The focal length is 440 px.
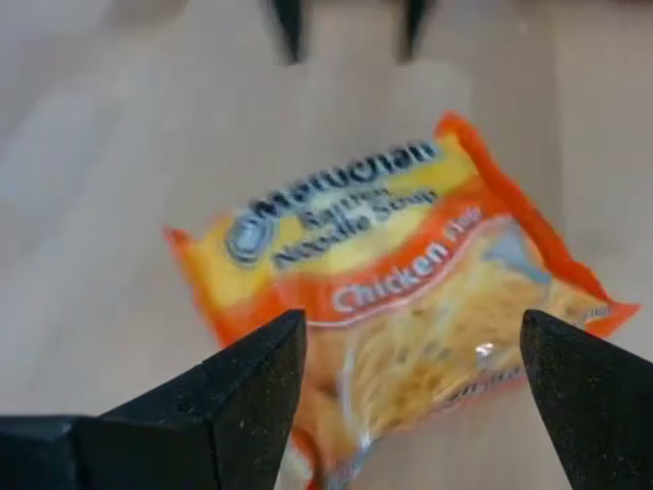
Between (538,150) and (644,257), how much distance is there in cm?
7.2

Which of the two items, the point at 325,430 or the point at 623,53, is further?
the point at 623,53

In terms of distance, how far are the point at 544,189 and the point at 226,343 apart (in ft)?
0.523

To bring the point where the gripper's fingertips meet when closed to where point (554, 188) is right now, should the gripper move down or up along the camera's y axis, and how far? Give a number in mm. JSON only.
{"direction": "up", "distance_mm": 47}

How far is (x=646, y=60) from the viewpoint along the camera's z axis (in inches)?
9.43

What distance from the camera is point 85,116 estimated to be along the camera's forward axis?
0.823ft

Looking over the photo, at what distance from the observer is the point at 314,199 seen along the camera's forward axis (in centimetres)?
17.2

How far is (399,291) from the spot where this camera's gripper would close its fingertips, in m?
0.043

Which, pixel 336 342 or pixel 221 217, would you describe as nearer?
pixel 336 342

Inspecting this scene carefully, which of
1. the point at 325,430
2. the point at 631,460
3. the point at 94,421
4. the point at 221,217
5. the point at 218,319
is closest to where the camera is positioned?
the point at 94,421

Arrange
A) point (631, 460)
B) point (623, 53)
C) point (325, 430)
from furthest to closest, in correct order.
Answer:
point (623, 53) → point (325, 430) → point (631, 460)

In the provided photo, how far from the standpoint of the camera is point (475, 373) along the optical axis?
14.0 cm

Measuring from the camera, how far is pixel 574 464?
79mm

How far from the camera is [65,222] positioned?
0.217 metres

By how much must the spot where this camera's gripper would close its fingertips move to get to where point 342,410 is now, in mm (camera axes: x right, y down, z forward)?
(-16, 33, 33)

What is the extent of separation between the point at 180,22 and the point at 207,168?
0.120 meters

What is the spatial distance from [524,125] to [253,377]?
0.681 feet

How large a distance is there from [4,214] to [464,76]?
24.5cm

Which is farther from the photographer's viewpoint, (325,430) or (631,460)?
(325,430)

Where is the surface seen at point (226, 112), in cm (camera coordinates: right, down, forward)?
(-5.3, -7.1, 24.4)

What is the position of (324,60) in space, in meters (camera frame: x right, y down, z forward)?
(-0.001, -0.107, 0.258)

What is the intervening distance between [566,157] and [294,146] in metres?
0.138

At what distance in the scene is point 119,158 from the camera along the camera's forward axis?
234 millimetres

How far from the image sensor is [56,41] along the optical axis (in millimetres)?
284

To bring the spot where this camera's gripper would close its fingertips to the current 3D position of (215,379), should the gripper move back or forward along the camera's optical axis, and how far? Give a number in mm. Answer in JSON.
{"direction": "back", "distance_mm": 36}

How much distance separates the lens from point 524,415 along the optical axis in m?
0.157

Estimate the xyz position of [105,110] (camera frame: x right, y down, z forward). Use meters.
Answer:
(-0.119, -0.073, 0.252)
